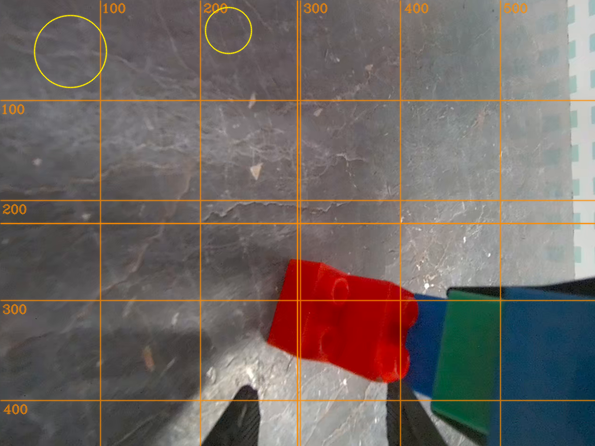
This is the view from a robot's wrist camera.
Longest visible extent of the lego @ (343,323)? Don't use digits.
five centimetres

